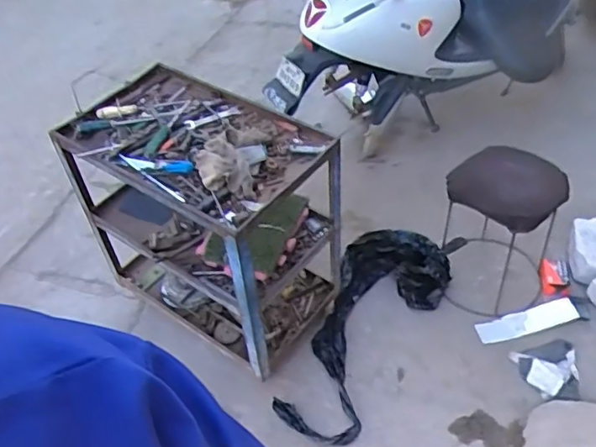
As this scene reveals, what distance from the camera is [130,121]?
161.7 centimetres

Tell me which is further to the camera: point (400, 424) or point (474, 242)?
point (474, 242)

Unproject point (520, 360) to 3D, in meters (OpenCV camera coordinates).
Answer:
(0.702, 0.431, 1.851)

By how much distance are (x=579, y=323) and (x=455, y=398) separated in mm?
499

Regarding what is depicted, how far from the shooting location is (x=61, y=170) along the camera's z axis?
2.554m

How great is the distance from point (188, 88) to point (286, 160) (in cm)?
40.9

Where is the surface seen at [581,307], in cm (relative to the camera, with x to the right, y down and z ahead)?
(94.7, 28.0, 196.4)

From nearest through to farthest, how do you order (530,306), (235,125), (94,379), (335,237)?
(94,379)
(235,125)
(335,237)
(530,306)

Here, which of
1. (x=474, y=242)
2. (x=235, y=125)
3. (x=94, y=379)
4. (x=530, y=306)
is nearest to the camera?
(x=94, y=379)

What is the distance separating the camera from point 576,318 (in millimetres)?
1934

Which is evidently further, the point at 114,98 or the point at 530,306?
the point at 530,306

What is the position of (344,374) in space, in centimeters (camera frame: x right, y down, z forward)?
(14.5, 47.5, 184.6)

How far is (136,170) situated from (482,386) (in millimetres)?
1221

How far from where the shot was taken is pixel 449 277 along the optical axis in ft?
6.698

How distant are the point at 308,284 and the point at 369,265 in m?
0.242

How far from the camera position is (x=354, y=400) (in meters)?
1.787

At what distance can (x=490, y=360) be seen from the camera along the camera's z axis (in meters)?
1.880

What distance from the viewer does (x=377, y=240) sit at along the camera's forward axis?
206.4 centimetres

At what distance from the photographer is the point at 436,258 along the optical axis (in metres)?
2.030

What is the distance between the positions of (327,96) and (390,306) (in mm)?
1103

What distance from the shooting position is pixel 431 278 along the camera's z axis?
2.049 m

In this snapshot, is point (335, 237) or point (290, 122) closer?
point (290, 122)

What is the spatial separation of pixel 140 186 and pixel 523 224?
1.032 m
